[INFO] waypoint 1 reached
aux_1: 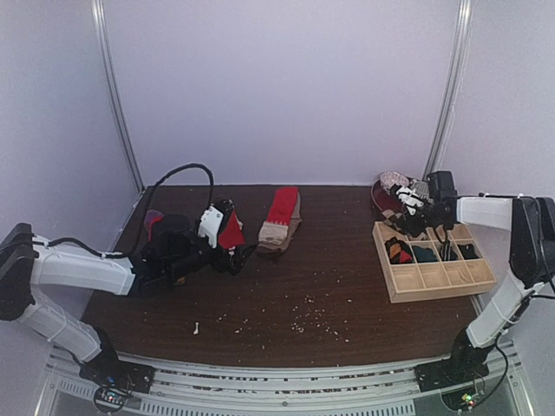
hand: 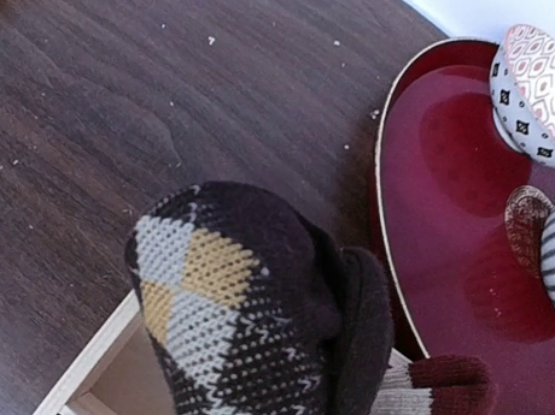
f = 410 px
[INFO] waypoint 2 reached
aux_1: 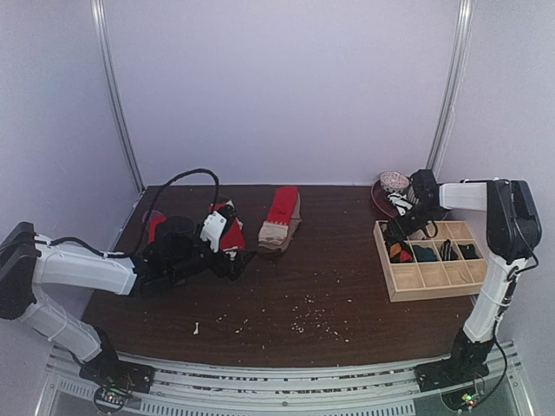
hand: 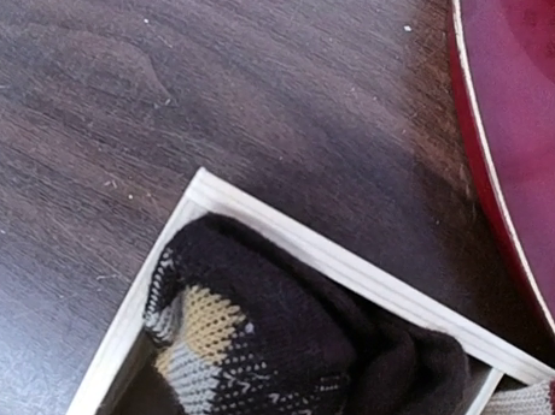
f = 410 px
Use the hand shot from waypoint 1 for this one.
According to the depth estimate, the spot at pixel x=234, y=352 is 0.07 meters from the camera.
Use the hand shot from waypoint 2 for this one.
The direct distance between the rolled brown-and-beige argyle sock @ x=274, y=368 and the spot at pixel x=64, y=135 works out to 0.12 meters.
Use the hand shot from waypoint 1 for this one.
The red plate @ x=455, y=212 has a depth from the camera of 0.24 meters.
